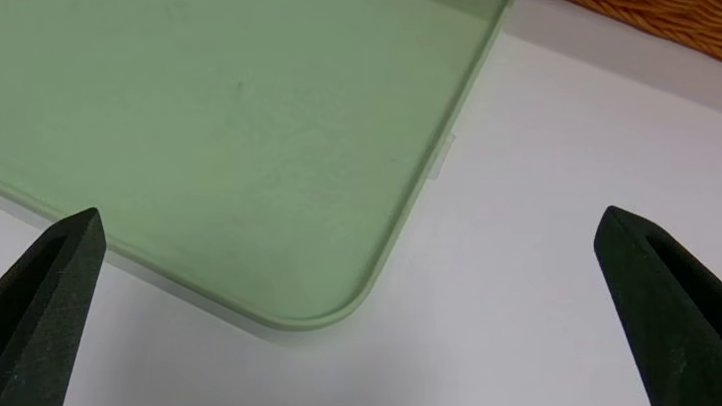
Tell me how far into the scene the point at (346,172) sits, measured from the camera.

316 millimetres

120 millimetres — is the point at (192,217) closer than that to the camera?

no

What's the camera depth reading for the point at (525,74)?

369 millimetres

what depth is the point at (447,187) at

321 millimetres

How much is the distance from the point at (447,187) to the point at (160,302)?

147 millimetres

